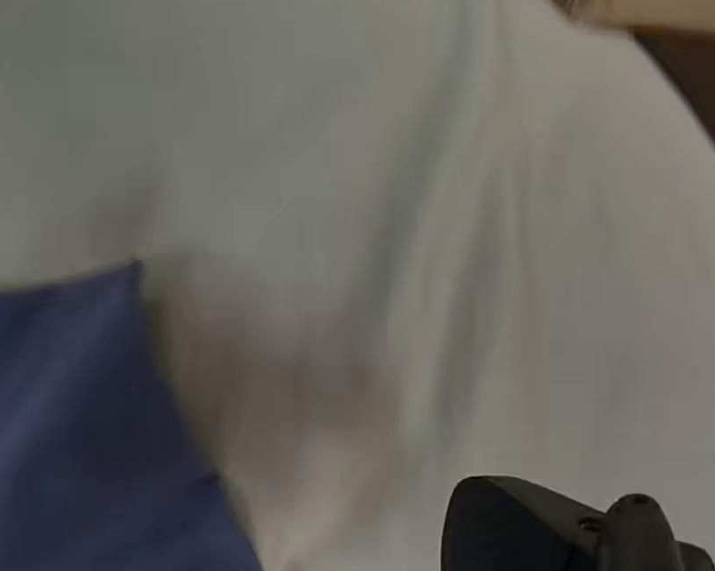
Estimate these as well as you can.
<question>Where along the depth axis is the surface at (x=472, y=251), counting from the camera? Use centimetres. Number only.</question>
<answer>16.7</answer>
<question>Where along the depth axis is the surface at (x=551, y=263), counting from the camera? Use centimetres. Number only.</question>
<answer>17.2</answer>
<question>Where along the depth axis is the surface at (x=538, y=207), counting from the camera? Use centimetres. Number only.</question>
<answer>18.1</answer>
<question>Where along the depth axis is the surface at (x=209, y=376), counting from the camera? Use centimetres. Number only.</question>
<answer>13.3</answer>
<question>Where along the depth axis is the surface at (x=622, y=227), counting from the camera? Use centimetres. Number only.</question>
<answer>18.7</answer>
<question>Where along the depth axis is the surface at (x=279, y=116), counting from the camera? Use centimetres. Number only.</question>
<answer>17.7</answer>
